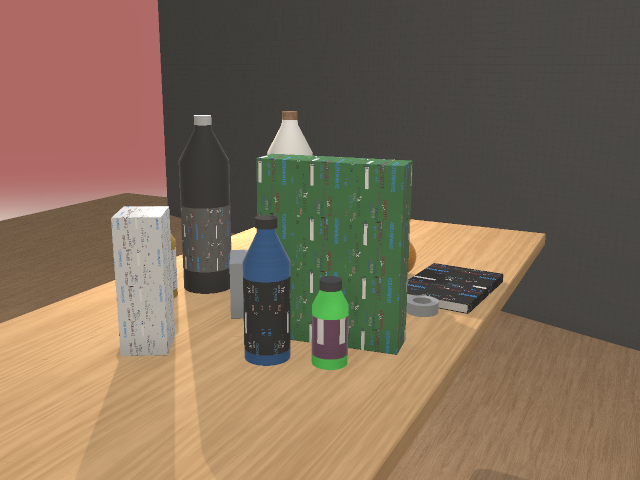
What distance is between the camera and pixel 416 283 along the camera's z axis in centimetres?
121.3

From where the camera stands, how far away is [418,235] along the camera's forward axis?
1.638 metres

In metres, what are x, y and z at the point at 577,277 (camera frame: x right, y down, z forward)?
(1.290, 0.188, 3.361)

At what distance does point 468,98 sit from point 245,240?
7.929 ft

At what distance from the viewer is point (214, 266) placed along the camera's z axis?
119.0cm

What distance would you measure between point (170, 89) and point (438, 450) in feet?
14.163

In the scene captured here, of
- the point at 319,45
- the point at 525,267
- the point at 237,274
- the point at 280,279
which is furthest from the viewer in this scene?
the point at 319,45

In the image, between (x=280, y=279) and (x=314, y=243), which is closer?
(x=280, y=279)

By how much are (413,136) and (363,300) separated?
313.3 centimetres

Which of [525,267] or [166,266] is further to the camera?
[525,267]

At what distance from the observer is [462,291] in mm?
1171

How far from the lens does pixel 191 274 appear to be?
1.196 m

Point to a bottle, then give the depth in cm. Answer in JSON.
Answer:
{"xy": [205, 211], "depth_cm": 116.2}

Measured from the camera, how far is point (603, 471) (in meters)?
2.227

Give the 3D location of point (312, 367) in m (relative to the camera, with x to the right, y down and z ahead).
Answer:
(-0.010, 0.172, 0.904)

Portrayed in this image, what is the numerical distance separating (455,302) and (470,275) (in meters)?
0.163

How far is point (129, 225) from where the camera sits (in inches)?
35.03

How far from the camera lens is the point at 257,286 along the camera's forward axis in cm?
88.2
